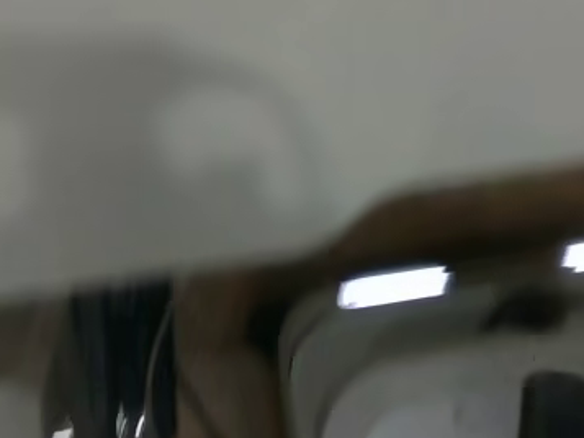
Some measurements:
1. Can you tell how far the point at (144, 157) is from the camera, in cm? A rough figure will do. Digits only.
45
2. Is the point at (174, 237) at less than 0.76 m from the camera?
Yes.
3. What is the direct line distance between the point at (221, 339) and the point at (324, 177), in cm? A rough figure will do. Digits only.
94
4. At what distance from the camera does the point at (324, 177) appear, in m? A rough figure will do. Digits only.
0.47
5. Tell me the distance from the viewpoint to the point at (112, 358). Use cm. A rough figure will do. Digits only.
131
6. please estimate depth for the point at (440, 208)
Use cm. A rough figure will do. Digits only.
142
